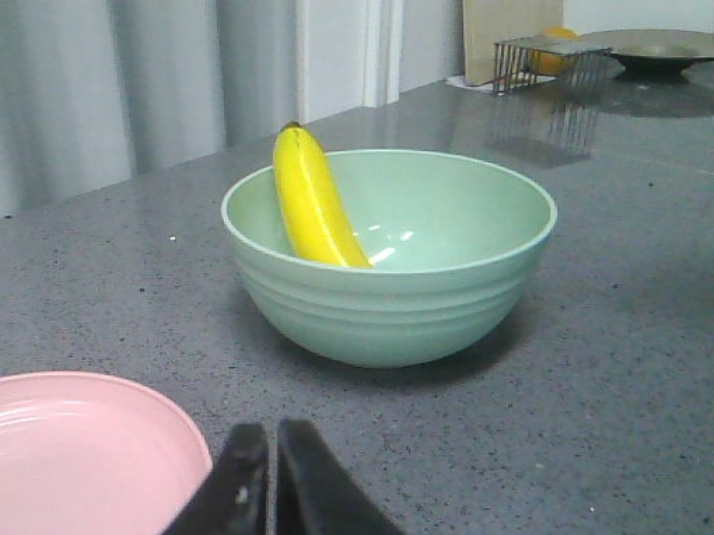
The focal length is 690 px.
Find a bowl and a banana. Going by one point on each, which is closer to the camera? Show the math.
Bowl: pixel (454, 230), depth ≈ 48.2 cm
Banana: pixel (317, 224), depth ≈ 43.8 cm
Depths: 43.8 < 48.2
Answer: banana
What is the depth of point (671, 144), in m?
0.79
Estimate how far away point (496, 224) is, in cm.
45.0
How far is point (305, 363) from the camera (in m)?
0.44
